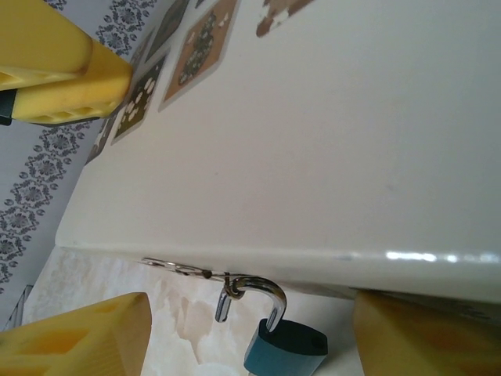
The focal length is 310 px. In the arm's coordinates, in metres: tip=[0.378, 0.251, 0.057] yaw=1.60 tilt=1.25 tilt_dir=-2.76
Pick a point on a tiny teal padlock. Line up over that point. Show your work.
Tiny teal padlock: at (286, 351)
Where the gripper would land: (318, 326)
Offset right in the image ≈ -0.004 m
Offset up in the image ≈ -0.009 m
Image right, in the arm's axes = (cos(yaw), sin(yaw)) = (cos(1.60), sin(1.60)) = (-0.029, 1.000)
Image up, in the arm's axes = (-sin(yaw), cos(yaw)) = (-1.000, -0.029)
Move = offset right × image right + offset up × image up = -0.004 × (-0.029, 1.000) + (-0.009) × (-1.000, -0.029) = (0.009, -0.004) m
Target = tip + move = (0.378, 0.251) + (0.009, -0.004) = (0.387, 0.247) m
Distance to move = √(0.009² + (-0.004)²) = 0.010 m
Lined up before the move (within 0.02 m)? 0.010 < 0.02, so yes
